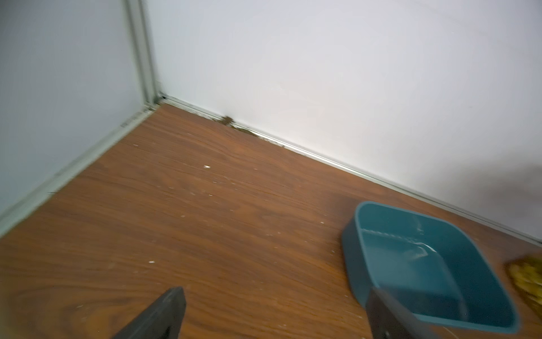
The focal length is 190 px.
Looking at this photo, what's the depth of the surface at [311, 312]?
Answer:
26.0 centimeters
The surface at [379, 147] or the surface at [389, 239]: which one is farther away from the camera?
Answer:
the surface at [379, 147]
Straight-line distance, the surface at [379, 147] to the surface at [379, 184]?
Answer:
9.0 centimeters
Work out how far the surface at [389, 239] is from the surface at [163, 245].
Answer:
39.6 centimeters
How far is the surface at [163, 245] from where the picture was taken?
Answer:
25.7 centimeters
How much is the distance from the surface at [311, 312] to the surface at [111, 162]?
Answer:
37.7 centimeters
